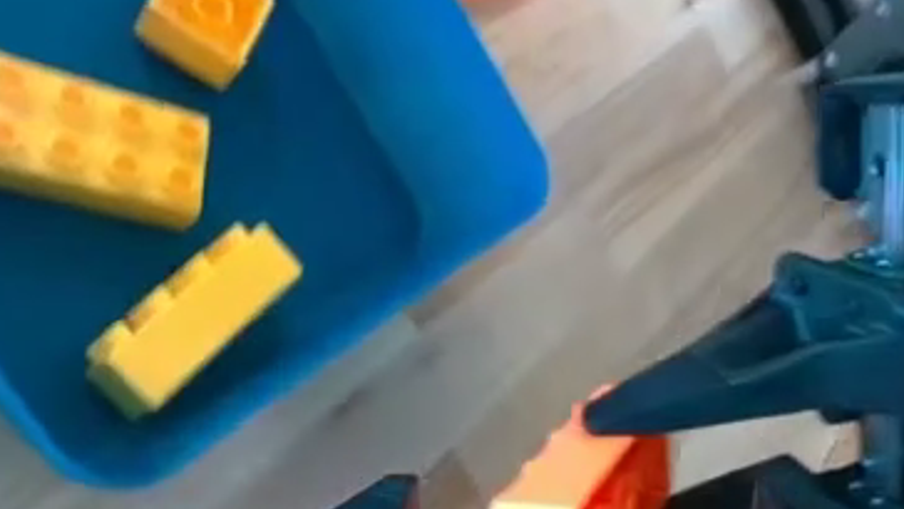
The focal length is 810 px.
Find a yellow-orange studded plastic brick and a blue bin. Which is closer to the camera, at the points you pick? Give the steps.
Yellow-orange studded plastic brick: at (70, 142), depth ≈ 23.0 cm
Blue bin: at (376, 145), depth ≈ 32.3 cm
Depths: 23.0 < 32.3
Closer: yellow-orange studded plastic brick
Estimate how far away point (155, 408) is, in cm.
22.9
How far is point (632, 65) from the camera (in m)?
0.43
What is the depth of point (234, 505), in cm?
26.8
